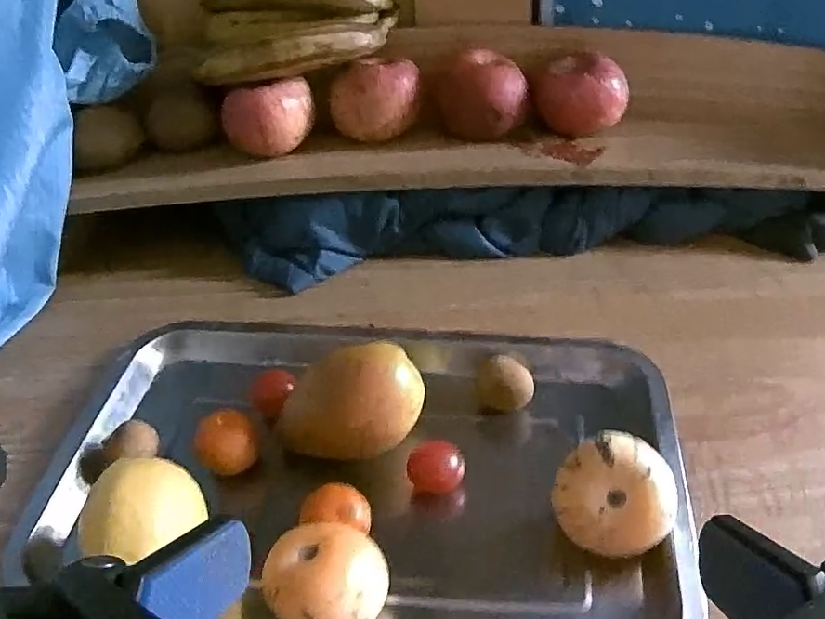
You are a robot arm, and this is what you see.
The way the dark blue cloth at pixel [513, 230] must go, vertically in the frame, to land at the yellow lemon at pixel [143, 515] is down.
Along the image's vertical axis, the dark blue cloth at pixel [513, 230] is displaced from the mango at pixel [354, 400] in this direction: up.
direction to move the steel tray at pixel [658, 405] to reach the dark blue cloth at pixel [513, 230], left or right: left
